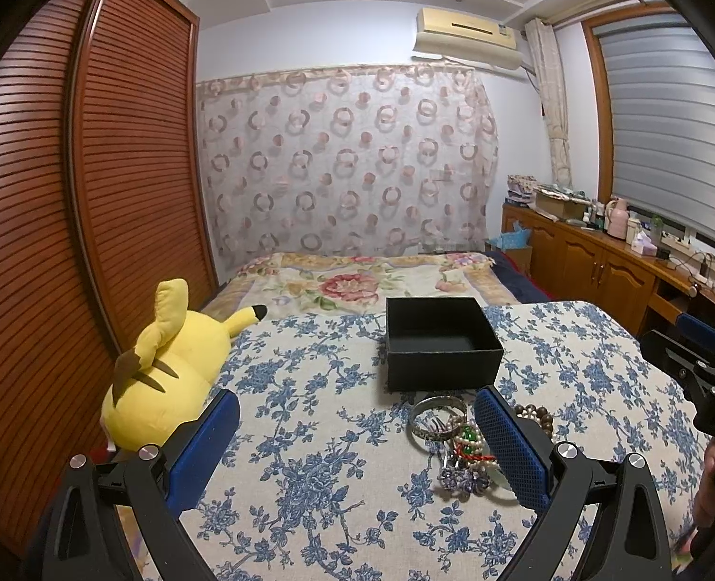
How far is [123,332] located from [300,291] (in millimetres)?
745

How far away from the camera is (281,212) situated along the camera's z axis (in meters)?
2.127

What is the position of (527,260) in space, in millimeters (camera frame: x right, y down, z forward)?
(1211, -228, 1821)

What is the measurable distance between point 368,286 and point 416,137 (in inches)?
54.44

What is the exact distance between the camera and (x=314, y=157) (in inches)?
78.24

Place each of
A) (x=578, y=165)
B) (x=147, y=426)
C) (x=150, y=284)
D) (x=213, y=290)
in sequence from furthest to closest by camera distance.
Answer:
(x=578, y=165) → (x=213, y=290) → (x=150, y=284) → (x=147, y=426)

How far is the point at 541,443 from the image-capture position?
6.5 centimetres

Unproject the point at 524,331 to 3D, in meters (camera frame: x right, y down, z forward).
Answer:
(0.264, 0.062, 0.404)

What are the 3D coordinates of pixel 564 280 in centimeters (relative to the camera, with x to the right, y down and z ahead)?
(129.3, -8.6, 148.9)

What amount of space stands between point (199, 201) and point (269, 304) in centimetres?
62.1

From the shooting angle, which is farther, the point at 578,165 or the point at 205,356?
the point at 578,165

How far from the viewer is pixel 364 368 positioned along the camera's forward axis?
1.171 ft

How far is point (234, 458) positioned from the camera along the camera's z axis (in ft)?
0.766

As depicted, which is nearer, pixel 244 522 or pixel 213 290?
pixel 244 522

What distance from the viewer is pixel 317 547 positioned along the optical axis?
156 millimetres

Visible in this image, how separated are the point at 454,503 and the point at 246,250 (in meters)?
2.319

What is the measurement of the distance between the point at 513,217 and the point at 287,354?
2248 mm

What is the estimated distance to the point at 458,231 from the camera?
223.8 cm

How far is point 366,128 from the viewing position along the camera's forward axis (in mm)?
1922

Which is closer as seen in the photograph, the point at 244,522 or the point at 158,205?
the point at 244,522

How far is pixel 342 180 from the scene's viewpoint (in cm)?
206.8

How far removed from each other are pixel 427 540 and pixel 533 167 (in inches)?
106.16

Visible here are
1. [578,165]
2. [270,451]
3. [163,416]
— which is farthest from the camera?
[578,165]
